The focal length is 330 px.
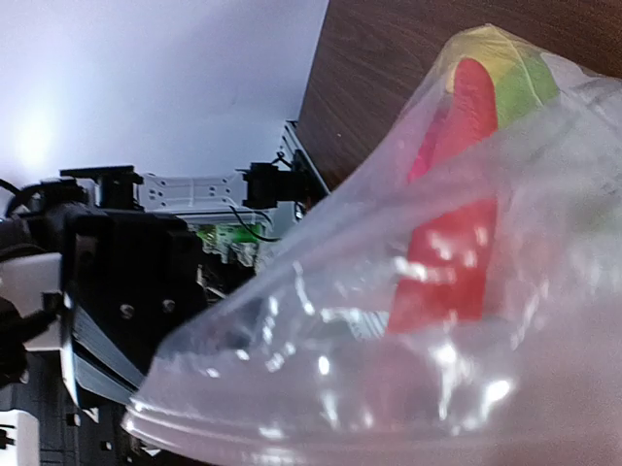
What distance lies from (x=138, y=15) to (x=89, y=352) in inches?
26.03

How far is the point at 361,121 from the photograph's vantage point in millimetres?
484

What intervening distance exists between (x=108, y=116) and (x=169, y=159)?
0.623 ft

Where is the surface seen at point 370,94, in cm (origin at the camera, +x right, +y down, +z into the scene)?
(8.1, -20.1, 45.5)

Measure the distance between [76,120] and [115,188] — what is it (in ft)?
1.102

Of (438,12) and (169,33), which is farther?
(169,33)

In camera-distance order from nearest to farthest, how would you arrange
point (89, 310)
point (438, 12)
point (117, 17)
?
point (89, 310) → point (438, 12) → point (117, 17)

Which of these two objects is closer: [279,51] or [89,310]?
[89,310]

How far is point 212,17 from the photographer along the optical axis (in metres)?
0.545

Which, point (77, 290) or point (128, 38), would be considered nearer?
point (77, 290)

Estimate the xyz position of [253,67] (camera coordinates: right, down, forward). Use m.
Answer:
(-0.135, -0.353, 0.645)

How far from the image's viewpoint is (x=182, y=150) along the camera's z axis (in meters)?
0.738

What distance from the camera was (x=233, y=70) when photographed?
63.8 cm

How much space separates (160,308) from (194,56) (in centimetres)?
63.5

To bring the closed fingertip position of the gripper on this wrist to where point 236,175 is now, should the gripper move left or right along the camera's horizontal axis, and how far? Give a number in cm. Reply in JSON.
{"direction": "left", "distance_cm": 14.3}

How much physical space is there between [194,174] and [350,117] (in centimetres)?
46.2

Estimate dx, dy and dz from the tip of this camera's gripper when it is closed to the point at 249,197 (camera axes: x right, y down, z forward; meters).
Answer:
(-0.121, -0.115, 0.493)

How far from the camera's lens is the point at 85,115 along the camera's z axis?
0.588 m

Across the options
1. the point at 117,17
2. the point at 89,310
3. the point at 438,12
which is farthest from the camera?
the point at 117,17

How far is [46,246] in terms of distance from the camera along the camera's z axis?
0.537 feet

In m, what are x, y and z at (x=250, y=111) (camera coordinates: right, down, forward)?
(-0.151, -0.277, 0.719)

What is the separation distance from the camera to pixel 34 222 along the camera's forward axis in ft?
0.535

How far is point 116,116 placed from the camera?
0.621 metres

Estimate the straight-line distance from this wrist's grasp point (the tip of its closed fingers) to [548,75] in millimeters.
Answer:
269

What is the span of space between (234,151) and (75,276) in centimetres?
70.6

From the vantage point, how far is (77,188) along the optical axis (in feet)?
0.696
